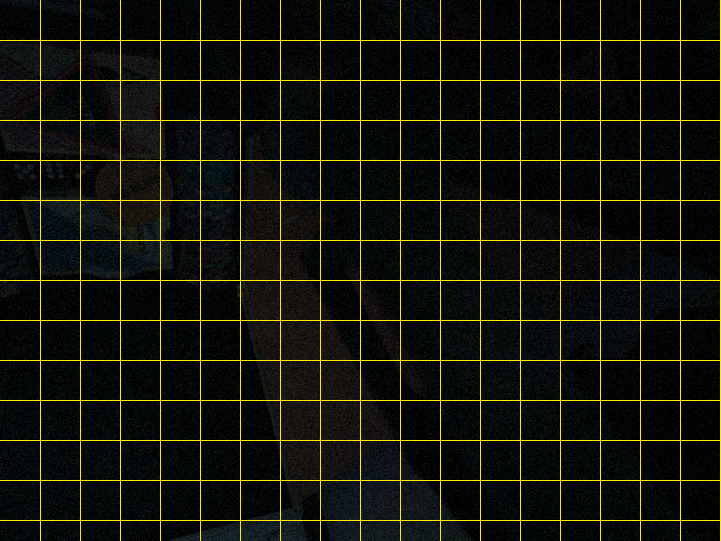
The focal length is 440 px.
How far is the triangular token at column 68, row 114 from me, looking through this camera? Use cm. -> 26cm
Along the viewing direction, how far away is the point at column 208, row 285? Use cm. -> 35cm
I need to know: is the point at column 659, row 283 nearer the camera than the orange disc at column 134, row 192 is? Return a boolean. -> False
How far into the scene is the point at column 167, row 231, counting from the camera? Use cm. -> 33cm
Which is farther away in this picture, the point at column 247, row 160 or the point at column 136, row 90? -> The point at column 247, row 160
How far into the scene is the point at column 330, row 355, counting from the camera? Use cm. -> 54cm
